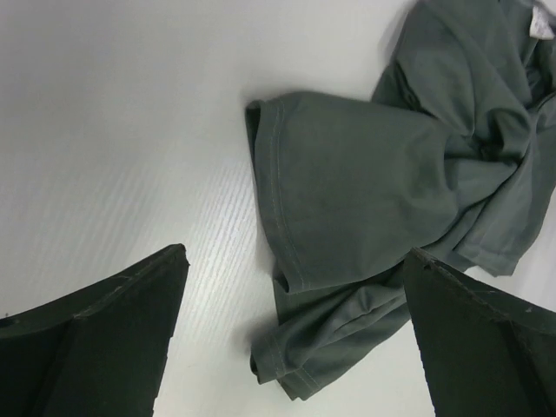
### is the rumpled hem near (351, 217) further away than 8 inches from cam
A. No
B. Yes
B

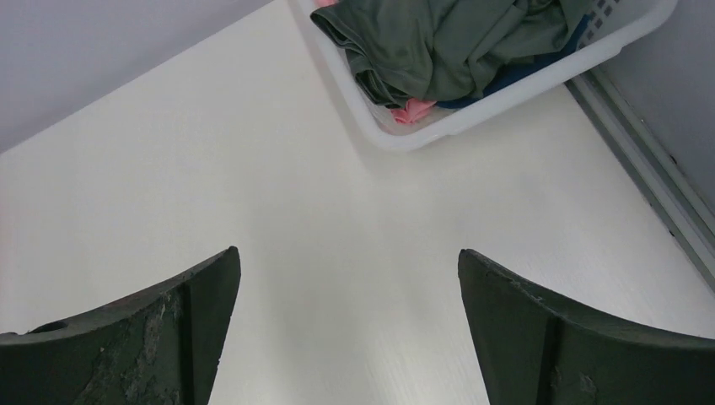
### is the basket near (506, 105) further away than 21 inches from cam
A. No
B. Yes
A

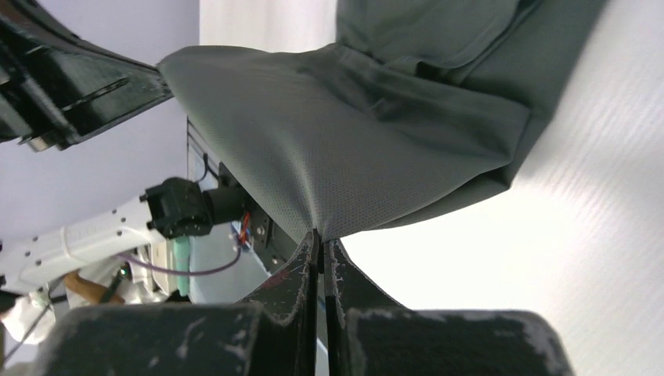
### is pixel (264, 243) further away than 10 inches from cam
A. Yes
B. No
A

